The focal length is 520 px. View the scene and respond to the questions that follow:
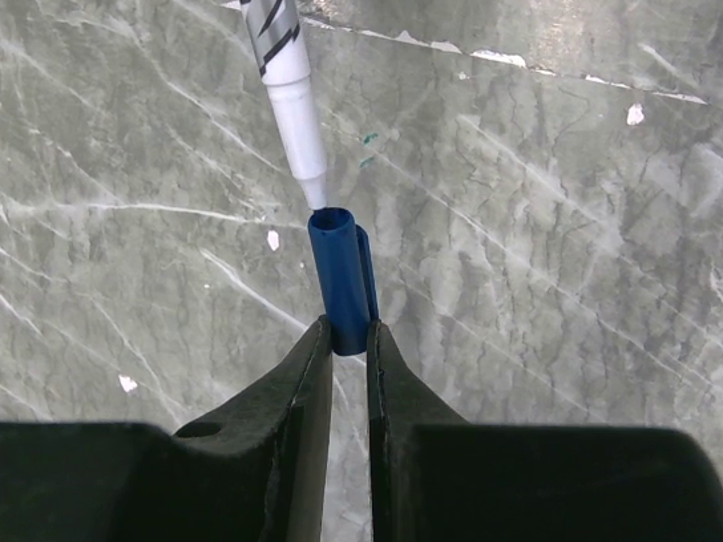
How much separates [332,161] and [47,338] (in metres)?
0.165

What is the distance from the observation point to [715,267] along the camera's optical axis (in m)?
0.189

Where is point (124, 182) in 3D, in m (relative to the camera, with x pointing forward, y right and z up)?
(0.219, -0.099, 0.037)

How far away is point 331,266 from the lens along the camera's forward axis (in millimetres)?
122

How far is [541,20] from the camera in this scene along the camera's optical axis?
0.575ft

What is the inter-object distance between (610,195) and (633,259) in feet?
0.086

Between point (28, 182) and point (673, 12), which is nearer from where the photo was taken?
point (673, 12)

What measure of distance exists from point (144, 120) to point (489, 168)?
0.451ft

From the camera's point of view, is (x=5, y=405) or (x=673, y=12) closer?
(x=673, y=12)

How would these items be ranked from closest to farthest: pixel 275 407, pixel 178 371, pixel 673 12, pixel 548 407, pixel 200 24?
pixel 275 407, pixel 673 12, pixel 200 24, pixel 548 407, pixel 178 371

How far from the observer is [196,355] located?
0.782 ft

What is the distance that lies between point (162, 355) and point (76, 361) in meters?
0.047

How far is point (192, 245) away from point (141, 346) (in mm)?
58

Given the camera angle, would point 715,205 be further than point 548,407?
No

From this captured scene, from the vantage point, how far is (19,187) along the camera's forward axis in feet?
0.750

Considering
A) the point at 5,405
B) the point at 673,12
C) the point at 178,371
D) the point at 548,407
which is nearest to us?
the point at 673,12

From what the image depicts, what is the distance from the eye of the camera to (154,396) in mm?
250

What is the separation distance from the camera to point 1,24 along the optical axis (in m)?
0.208

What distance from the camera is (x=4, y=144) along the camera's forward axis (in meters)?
0.223

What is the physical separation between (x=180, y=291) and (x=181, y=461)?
0.654 feet

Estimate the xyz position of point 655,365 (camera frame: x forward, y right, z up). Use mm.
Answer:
(204, 116, -38)

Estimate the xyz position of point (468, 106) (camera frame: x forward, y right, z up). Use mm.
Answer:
(187, 39, 59)

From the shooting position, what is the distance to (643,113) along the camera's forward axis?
0.584ft
